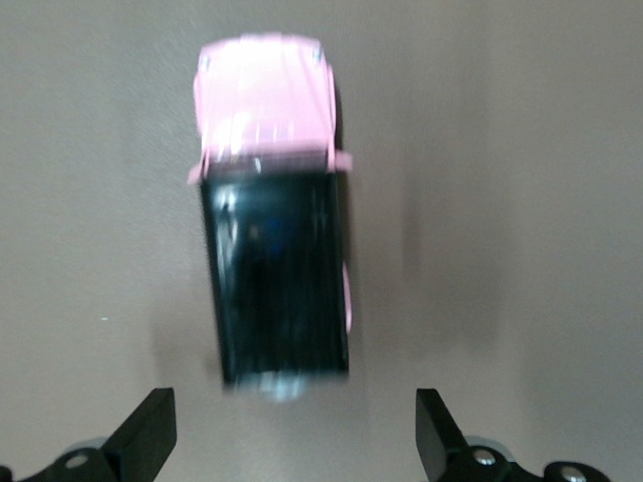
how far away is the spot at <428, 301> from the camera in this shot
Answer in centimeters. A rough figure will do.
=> Looks like 18 centimeters.
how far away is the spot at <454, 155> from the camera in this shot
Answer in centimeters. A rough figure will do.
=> Looks like 18 centimeters.
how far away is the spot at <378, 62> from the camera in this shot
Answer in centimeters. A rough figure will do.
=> Looks like 17 centimeters.
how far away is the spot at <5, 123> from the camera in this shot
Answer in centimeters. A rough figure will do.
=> Looks like 16 centimeters.
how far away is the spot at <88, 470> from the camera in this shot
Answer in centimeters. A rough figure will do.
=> Looks like 10 centimeters.
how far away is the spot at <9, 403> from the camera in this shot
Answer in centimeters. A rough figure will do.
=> Looks like 18 centimeters.
